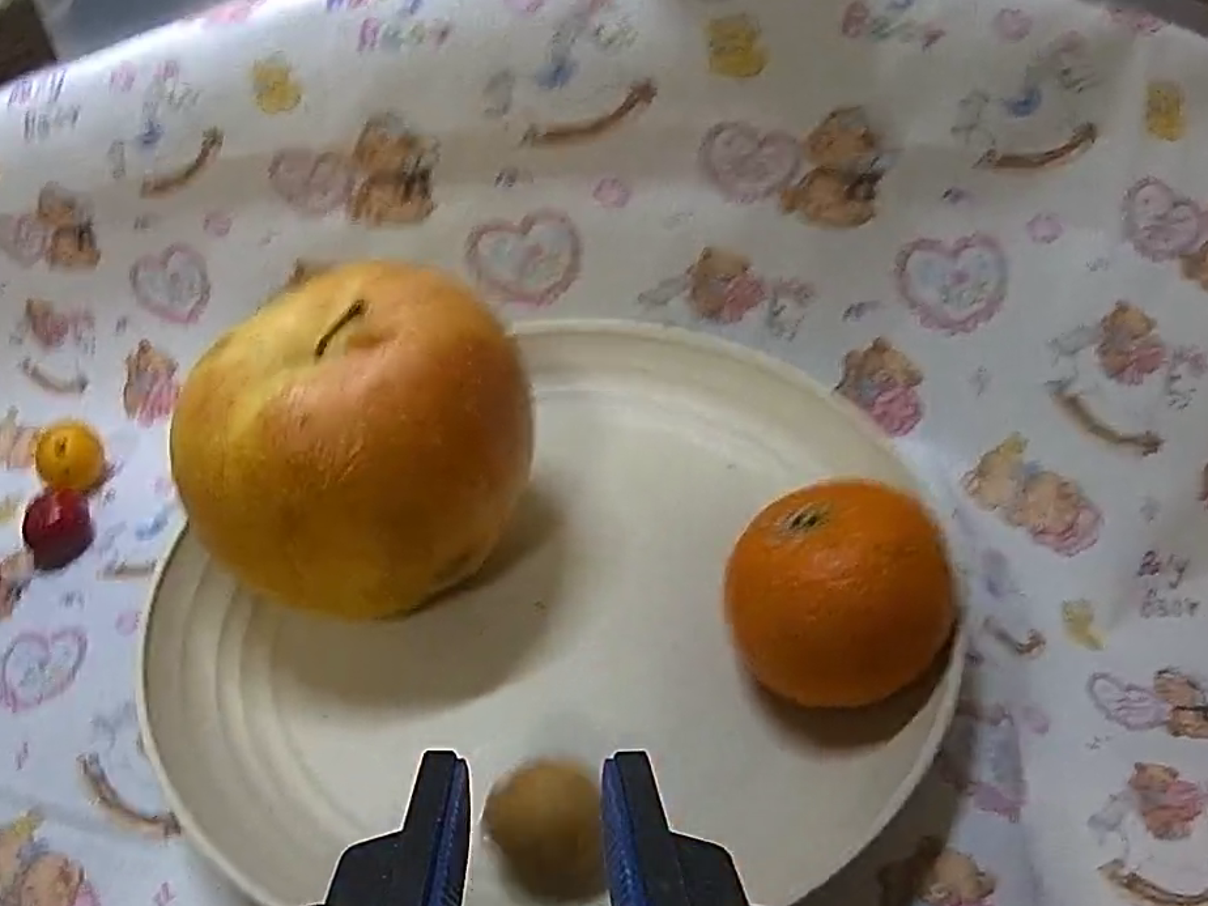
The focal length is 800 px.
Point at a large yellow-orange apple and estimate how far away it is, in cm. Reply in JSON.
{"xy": [356, 437], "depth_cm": 14.6}
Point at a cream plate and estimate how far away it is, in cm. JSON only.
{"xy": [664, 419], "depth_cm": 23.1}
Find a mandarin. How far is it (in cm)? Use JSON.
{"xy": [841, 588], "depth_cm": 14.4}
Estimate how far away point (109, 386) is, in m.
0.282
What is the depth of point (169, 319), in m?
0.264
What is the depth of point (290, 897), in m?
0.130
